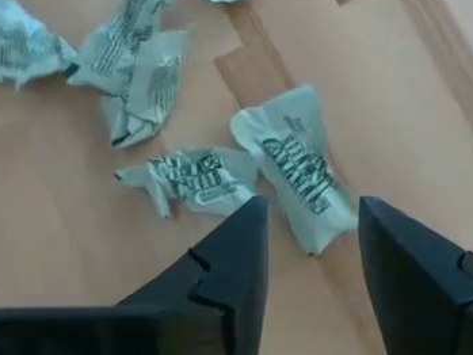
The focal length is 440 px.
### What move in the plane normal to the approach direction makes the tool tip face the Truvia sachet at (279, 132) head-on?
0.011m left / 0.003m up

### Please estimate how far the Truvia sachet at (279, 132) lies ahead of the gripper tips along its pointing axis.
0.059m

